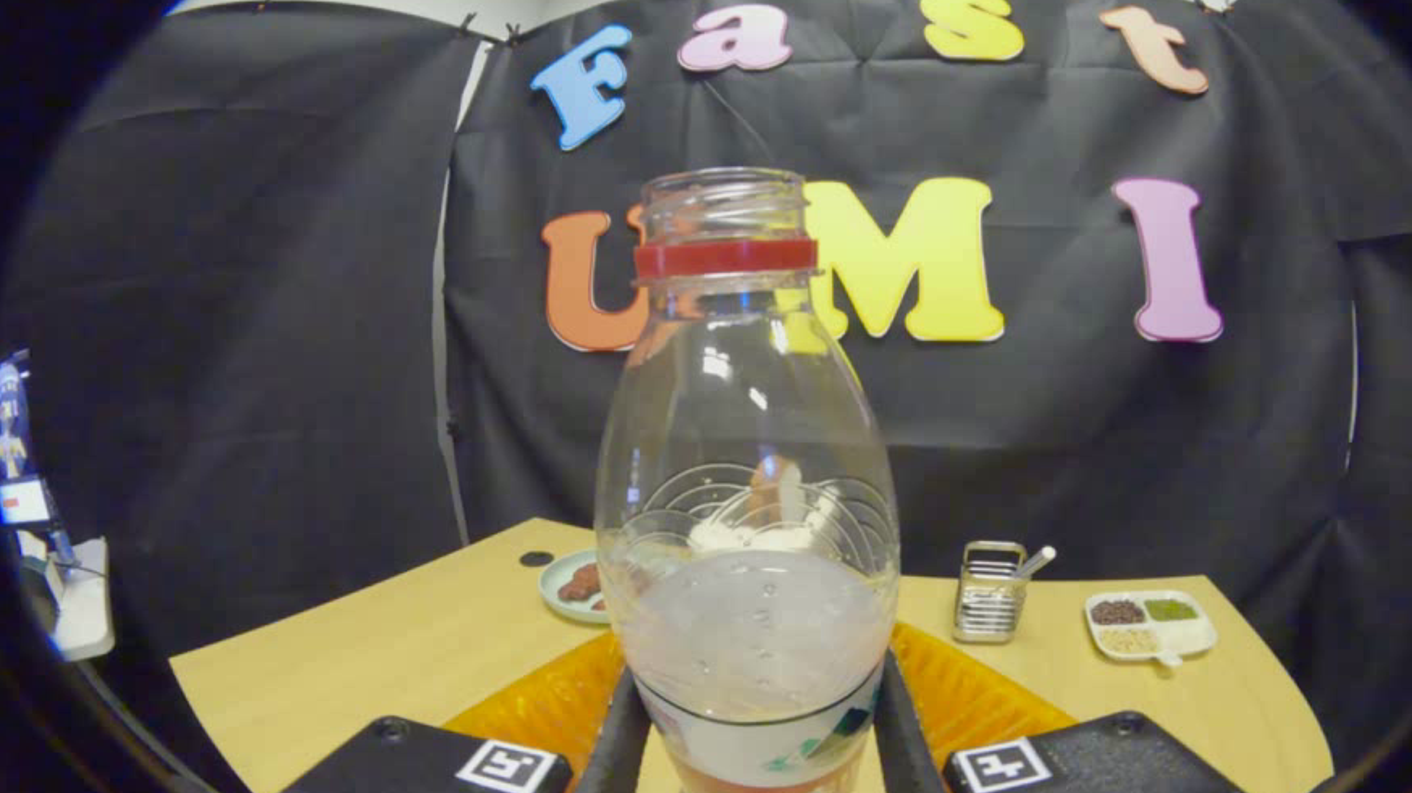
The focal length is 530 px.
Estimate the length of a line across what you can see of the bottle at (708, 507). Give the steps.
Physical size ≈ 5.7 cm
Endpoints: (596, 518), (892, 490)
Apparent size = sqrt((892 - 596)^2 + (518 - 490)^2) = 297 px
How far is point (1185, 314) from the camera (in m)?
0.589
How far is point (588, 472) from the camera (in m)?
0.994
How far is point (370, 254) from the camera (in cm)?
90.6
